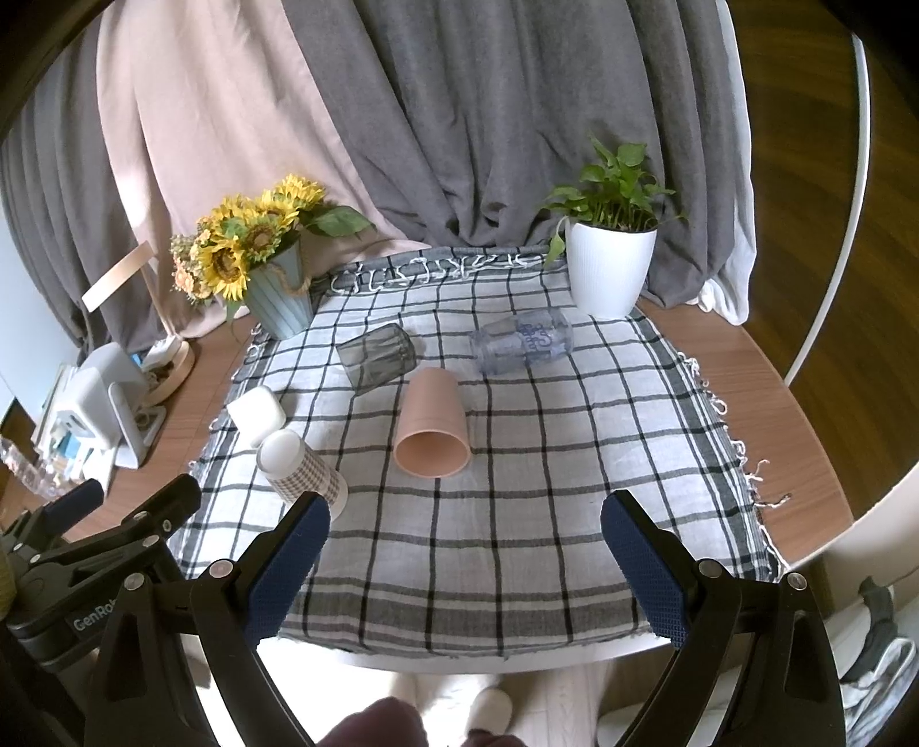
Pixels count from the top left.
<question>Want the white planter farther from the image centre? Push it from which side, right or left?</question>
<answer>left</answer>
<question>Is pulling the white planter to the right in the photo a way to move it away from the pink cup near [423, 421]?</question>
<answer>yes</answer>
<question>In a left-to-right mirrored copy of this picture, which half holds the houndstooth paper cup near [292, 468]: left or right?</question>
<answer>right</answer>
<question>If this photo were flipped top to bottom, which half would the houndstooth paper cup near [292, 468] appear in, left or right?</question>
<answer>left</answer>
